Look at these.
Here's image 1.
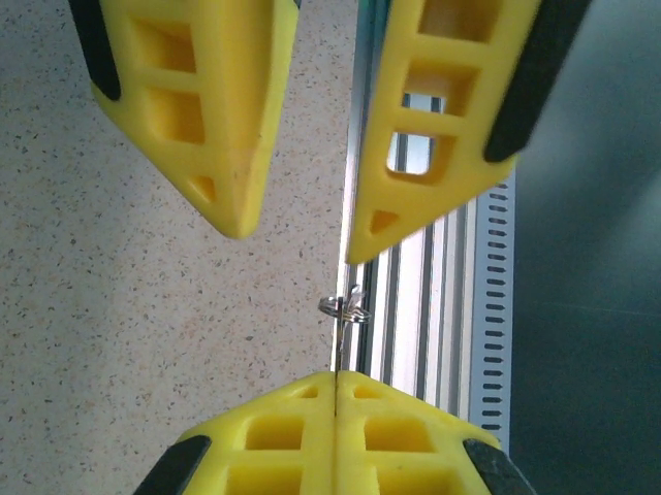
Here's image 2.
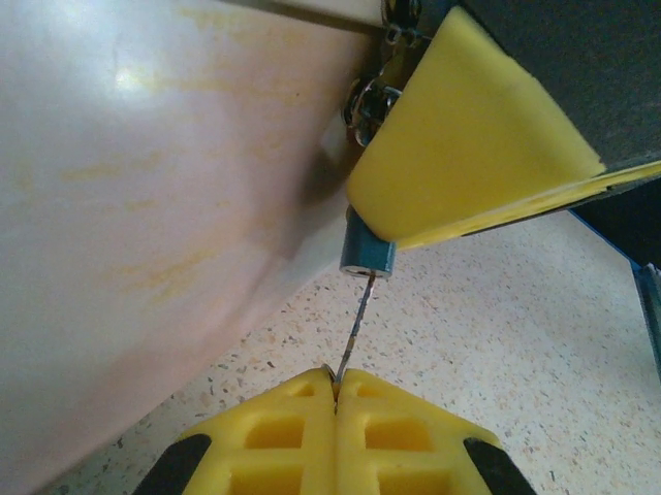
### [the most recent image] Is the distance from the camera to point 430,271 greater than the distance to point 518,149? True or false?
True.

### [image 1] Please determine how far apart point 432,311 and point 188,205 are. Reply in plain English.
Best guess: 21.2 centimeters.

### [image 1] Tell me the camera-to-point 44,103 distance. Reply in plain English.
Close to 27.9 centimeters.

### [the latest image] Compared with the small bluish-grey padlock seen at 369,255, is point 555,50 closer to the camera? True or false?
True.

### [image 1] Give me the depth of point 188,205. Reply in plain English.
29.5 centimeters, roughly.

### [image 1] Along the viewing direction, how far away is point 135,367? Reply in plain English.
Somewhere near 27.2 centimeters.

